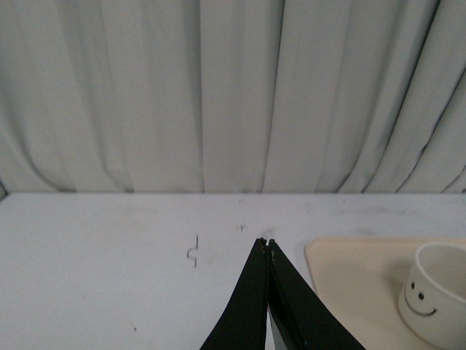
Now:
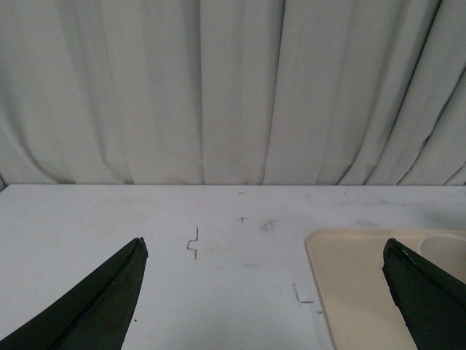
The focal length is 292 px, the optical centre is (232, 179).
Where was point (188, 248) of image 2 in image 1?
[188, 256]
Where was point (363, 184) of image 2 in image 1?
[362, 191]
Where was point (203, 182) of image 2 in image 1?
[203, 190]
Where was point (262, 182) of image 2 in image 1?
[261, 190]
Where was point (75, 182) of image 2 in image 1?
[75, 191]
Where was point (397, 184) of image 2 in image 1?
[396, 191]
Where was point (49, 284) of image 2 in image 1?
[49, 292]
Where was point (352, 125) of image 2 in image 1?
[350, 134]
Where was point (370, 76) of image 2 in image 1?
[367, 85]
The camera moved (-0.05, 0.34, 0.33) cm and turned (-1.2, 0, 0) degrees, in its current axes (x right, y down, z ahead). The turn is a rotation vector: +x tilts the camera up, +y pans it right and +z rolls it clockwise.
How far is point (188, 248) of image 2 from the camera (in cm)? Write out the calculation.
In image 1: (188, 256)
Lens distortion: small
With the camera's turn undone = (188, 256) rotated by (1.2, 0, 0) degrees = (188, 249)
Shift in y = 249 - 248 = 1 px, too small to triangulate
Depth ≈ 44.5 cm
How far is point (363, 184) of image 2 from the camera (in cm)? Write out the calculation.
In image 1: (362, 191)
Lens distortion: small
With the camera's turn undone = (362, 191) rotated by (1.2, 0, 0) degrees = (362, 185)
Shift in x = 362 - 363 = -1 px, too small to triangulate
Depth ≈ 60.5 cm
